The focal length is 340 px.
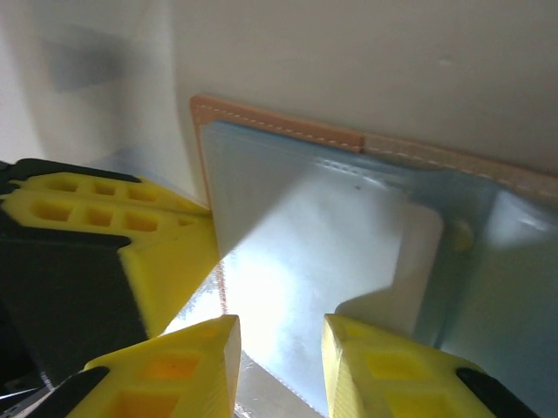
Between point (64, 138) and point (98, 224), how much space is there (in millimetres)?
137

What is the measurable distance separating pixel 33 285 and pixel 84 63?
103mm

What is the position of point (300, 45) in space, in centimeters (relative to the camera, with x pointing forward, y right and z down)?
(7.4, 0.5, -3.5)

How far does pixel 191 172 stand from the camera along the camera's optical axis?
0.127 meters

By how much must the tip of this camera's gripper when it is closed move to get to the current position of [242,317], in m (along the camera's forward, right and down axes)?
(0.032, -0.014, 0.006)

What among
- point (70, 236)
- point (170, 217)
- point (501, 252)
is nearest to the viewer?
point (501, 252)

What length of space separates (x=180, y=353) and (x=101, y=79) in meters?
0.122

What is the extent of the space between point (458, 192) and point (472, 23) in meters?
0.028

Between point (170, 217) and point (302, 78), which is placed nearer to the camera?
point (302, 78)

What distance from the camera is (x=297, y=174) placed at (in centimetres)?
7.9

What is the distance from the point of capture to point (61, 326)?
0.305 feet

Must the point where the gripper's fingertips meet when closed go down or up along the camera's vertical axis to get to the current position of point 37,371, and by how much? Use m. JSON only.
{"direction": "down", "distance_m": 0.018}

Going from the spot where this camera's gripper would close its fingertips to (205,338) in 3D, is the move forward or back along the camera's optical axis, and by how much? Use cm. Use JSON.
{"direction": "back", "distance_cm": 1.8}

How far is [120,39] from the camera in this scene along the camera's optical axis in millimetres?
119

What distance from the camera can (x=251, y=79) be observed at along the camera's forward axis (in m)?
0.087

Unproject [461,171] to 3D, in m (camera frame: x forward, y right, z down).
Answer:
(0.062, 0.033, -0.007)

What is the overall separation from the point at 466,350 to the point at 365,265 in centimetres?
2.9

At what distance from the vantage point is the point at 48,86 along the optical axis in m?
0.186

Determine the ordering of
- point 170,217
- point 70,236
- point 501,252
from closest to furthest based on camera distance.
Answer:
point 501,252 < point 70,236 < point 170,217

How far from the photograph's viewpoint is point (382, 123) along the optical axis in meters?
0.069

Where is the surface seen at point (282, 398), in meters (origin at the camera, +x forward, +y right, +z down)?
(0.163, 0.002, 0.091)

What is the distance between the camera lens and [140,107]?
5.11 inches

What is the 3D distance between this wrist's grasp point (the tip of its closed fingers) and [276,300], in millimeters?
13

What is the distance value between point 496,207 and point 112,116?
0.488 feet

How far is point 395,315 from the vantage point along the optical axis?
76mm

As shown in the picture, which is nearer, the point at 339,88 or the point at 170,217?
the point at 339,88
